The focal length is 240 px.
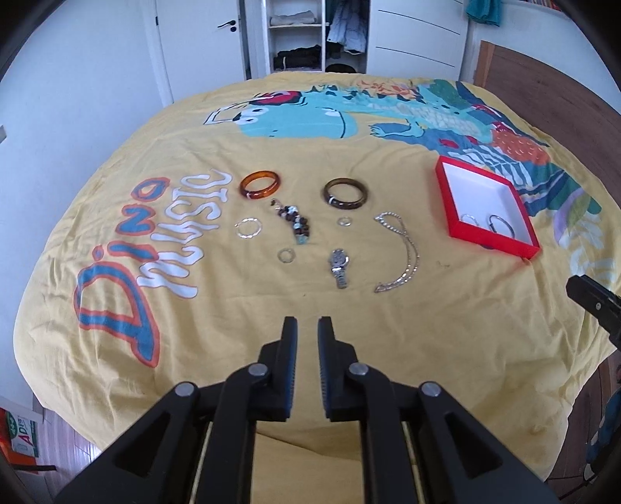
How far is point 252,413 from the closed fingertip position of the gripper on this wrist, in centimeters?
7.2

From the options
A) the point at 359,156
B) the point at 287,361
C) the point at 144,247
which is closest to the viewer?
the point at 287,361

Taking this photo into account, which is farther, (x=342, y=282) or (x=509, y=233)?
(x=509, y=233)

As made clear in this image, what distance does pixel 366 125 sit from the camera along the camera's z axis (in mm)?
556

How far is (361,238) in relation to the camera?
33.4 cm

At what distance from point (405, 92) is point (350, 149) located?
0.71 meters

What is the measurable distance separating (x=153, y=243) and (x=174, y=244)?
41 millimetres

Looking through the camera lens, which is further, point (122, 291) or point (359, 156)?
point (359, 156)

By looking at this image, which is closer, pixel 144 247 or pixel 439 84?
pixel 144 247

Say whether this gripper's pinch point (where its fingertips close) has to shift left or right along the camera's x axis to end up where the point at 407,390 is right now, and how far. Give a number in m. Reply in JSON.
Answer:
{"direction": "right", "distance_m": 0.034}

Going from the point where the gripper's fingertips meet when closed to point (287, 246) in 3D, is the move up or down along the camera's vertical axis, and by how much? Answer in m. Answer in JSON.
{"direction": "up", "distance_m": 0.055}

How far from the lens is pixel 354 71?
59.14 inches

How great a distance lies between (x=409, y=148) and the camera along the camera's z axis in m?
0.48

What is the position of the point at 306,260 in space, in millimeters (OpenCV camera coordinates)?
(-1, -1, 310)

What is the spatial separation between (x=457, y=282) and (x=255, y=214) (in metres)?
0.32

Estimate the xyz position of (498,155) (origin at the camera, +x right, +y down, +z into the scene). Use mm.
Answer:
(603, -334, 511)

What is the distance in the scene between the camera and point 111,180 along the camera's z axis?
0.48 m

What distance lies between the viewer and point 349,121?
1.875 ft

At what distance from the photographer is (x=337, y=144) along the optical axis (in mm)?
485

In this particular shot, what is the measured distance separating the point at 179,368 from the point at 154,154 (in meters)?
0.58

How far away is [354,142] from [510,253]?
1.331 ft

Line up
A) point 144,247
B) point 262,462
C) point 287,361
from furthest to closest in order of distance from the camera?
point 144,247, point 262,462, point 287,361

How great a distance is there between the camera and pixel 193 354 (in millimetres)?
226

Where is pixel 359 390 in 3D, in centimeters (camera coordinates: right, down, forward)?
(1.7, 4.3, 7.0)

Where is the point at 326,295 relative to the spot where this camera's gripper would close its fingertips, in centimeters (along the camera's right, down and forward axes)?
(2.3, 0.6, 14.9)

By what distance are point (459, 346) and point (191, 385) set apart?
28.4 cm

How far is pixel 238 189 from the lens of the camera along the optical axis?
40.6cm
